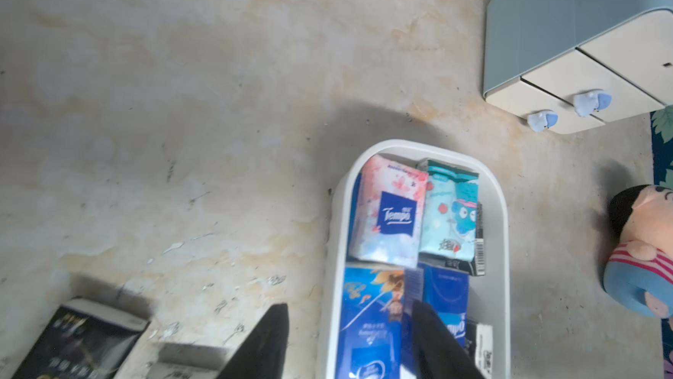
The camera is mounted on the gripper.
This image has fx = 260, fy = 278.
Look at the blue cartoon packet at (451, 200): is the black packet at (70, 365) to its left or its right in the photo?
Left

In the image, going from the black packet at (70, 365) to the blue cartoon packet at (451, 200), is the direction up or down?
Up

